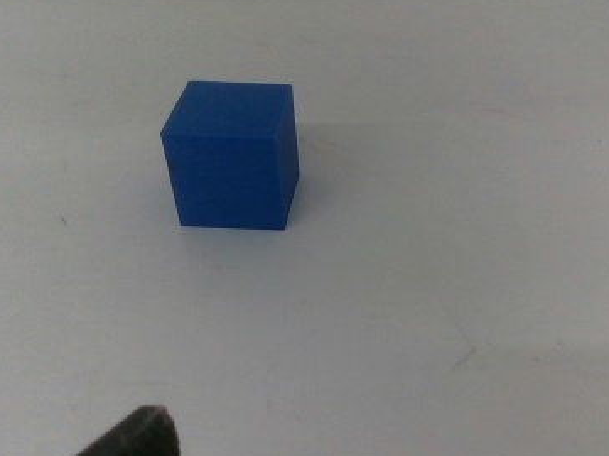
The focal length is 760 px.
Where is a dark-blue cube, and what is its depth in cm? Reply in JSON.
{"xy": [230, 127], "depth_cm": 34.0}
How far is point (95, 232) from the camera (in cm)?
36.9
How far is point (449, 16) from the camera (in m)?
0.57
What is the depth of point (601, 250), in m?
0.35
